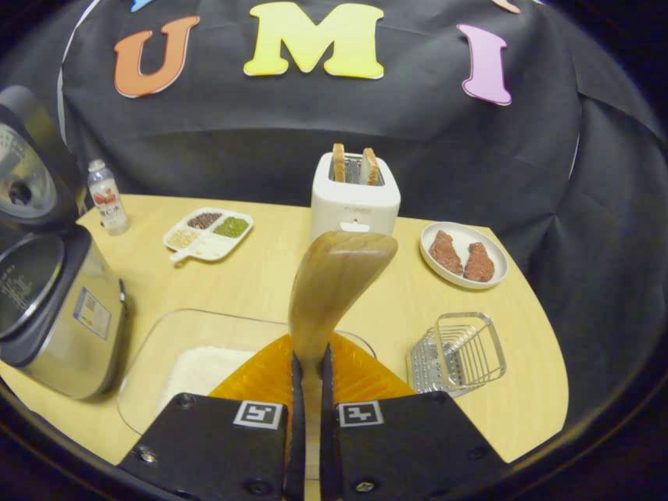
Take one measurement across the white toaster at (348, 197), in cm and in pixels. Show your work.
True span ≈ 12.3 cm
Opposite edges: (311, 197), (400, 197)
Span in the image = 400 - 311 = 89 px
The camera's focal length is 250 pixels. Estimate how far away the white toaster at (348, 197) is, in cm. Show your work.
Distance from the camera = focal length · true span / span in the image = 250 · 12.3 / 89 = 34.6 cm
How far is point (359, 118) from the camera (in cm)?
57.0
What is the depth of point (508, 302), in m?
0.335
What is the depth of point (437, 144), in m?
0.575
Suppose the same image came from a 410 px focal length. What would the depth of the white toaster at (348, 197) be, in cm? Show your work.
Distance from the camera = focal length · true span / span in the image = 410 · 12.3 / 89 = 56.7 cm
